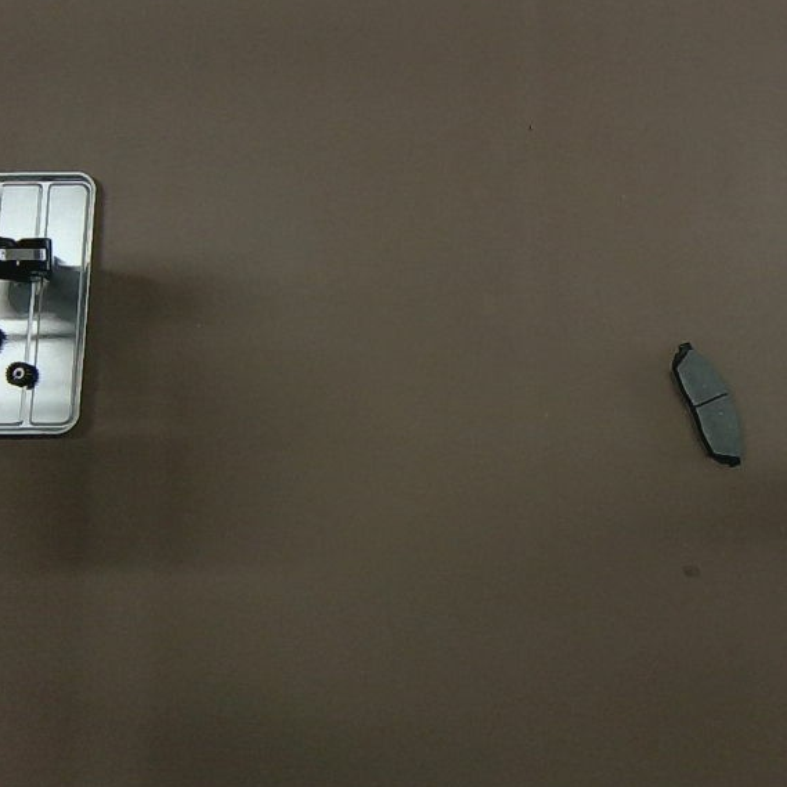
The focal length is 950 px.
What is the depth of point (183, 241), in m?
0.89
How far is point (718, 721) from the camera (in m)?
0.83
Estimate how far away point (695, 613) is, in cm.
84.8
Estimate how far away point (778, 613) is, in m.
0.85
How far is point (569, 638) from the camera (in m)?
0.84
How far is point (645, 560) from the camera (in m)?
0.85
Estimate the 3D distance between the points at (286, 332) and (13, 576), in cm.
31.5
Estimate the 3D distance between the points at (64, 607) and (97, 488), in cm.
10.4
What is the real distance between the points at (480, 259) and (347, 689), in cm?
40.0
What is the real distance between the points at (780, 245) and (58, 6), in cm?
73.3
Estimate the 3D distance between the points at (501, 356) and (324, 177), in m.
0.24
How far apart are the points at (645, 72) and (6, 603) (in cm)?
75.5
